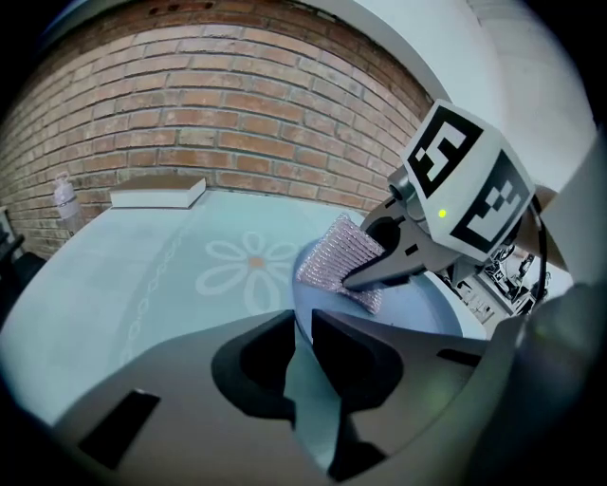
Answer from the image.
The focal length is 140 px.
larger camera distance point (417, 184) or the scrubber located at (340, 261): The scrubber located at (340, 261).
